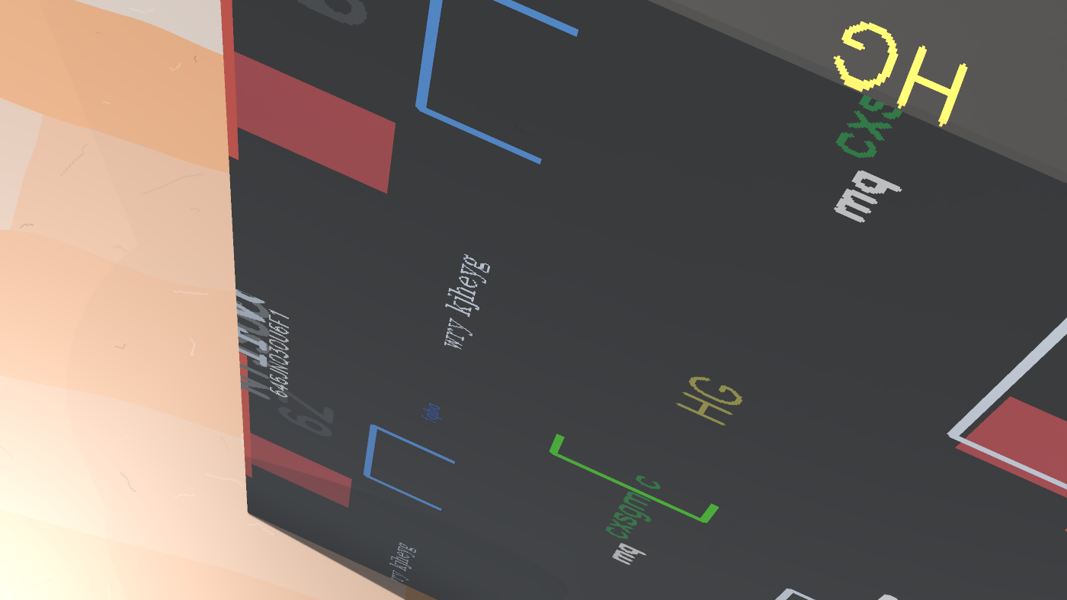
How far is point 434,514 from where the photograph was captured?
40.1cm

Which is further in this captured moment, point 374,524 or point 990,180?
point 374,524

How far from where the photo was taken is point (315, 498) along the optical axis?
16.87 inches

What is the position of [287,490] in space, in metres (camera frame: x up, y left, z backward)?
(-0.047, 0.061, -0.432)

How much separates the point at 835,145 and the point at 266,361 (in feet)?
0.575

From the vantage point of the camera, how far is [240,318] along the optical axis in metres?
0.346

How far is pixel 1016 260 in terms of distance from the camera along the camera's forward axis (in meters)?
0.219

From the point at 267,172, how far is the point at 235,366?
204 millimetres

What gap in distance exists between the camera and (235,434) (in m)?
0.474

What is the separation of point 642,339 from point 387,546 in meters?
0.175

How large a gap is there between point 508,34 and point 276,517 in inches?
10.21

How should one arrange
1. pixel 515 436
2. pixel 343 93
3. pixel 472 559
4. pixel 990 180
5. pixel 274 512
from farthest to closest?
pixel 274 512 → pixel 472 559 → pixel 515 436 → pixel 343 93 → pixel 990 180

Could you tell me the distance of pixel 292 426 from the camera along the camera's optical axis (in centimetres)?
38.9

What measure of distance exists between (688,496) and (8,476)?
0.213 m

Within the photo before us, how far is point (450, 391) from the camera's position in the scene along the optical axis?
0.333 m

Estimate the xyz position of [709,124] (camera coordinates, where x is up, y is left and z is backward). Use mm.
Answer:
(22, -22, -221)

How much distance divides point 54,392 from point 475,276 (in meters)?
0.223

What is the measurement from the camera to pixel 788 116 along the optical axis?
0.699 feet

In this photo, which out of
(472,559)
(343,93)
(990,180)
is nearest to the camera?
(990,180)

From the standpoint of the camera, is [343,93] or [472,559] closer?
[343,93]

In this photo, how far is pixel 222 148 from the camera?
1.667 ft

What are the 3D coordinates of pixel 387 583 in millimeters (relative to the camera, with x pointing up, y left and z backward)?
(-75, 39, -462)
